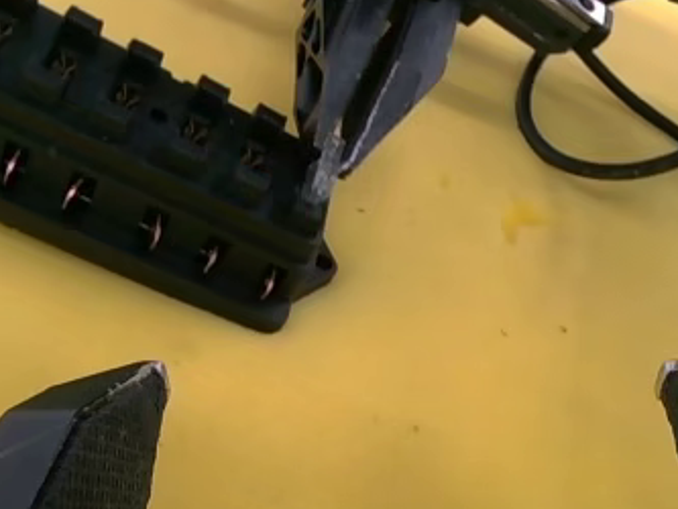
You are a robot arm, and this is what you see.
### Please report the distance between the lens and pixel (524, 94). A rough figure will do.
It's roughly 12 in from the lens.

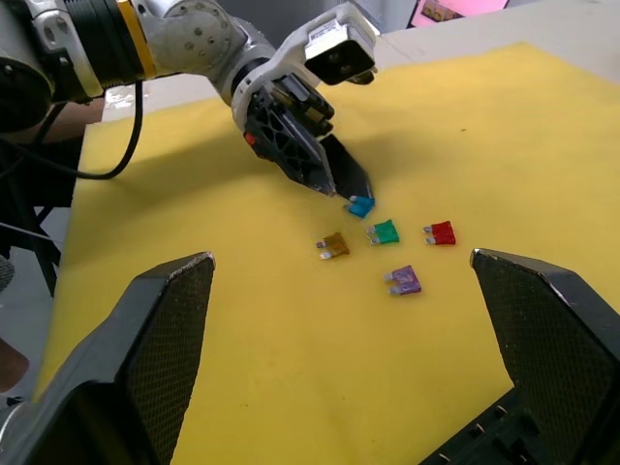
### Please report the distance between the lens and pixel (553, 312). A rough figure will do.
It's roughly 3 in from the lens.

